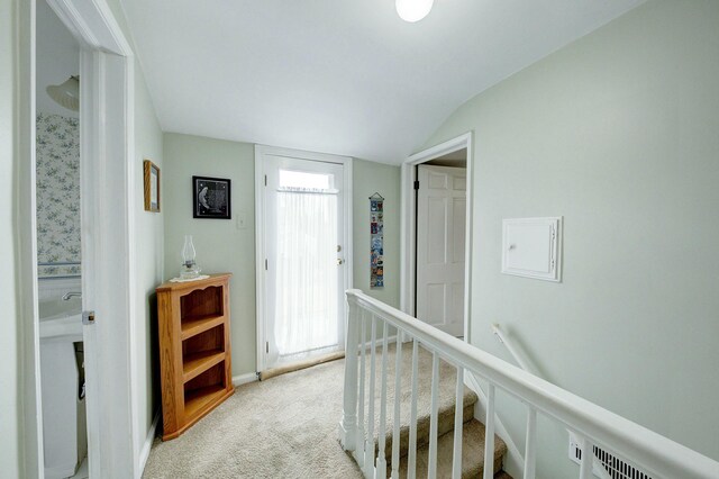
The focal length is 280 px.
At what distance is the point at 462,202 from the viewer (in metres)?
2.94

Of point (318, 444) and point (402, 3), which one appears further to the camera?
point (318, 444)

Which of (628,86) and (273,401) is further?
(273,401)

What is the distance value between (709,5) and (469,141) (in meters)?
1.14

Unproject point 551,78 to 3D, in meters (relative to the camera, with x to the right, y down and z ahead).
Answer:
(1.07, -0.90, 1.55)

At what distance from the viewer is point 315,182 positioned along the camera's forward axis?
2.52 meters

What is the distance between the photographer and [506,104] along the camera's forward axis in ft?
5.89

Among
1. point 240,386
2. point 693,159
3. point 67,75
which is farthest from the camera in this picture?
point 240,386

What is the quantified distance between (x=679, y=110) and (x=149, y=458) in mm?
2980

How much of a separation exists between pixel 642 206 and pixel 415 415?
1.32m

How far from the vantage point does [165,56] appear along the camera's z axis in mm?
1485

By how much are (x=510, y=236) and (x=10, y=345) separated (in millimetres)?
2069

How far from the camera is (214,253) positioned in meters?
2.16

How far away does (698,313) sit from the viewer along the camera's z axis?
1074 mm

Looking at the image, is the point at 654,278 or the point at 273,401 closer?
the point at 654,278

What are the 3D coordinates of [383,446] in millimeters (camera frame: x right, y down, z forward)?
(105, 902, 1204)

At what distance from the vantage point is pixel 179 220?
204 cm

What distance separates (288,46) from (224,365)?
7.11 feet

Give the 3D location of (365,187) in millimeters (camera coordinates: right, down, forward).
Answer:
(61, -518, 2740)

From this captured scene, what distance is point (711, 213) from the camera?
1040 millimetres

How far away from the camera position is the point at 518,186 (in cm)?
173

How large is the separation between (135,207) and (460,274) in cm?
273

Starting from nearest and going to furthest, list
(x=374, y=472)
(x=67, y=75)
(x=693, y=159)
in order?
1. (x=693, y=159)
2. (x=374, y=472)
3. (x=67, y=75)
